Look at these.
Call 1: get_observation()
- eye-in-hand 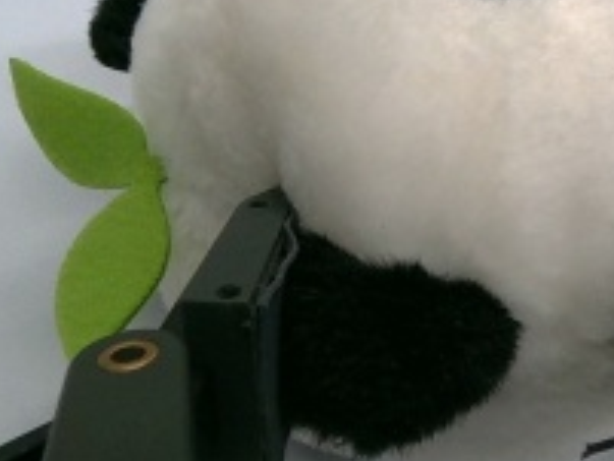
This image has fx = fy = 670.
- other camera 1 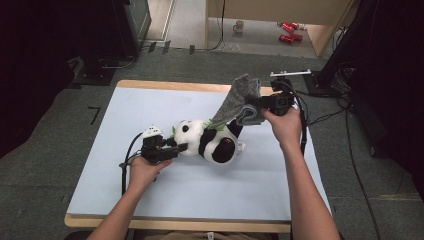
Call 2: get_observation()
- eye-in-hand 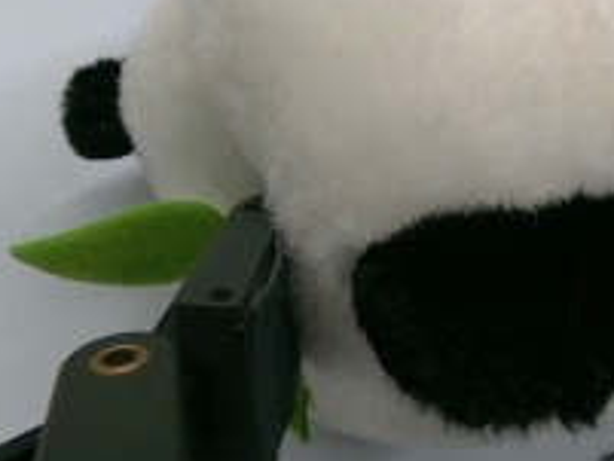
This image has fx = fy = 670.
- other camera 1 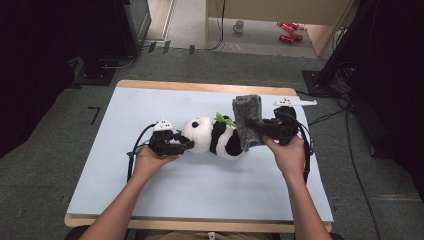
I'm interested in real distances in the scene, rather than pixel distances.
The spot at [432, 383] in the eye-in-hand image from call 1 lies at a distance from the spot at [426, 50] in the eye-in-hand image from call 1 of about 2 inches.
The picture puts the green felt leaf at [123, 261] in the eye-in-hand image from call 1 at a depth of 5 inches.
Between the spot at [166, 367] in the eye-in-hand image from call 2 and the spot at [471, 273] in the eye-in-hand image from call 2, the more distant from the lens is the spot at [471, 273] in the eye-in-hand image from call 2.
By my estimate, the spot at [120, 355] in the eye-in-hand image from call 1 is 3 inches from the camera.
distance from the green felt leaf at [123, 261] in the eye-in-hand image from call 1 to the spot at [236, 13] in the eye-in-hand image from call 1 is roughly 2 inches
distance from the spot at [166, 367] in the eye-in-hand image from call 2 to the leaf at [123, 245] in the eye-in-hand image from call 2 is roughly 2 inches
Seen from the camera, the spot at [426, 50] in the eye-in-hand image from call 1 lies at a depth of 4 inches.
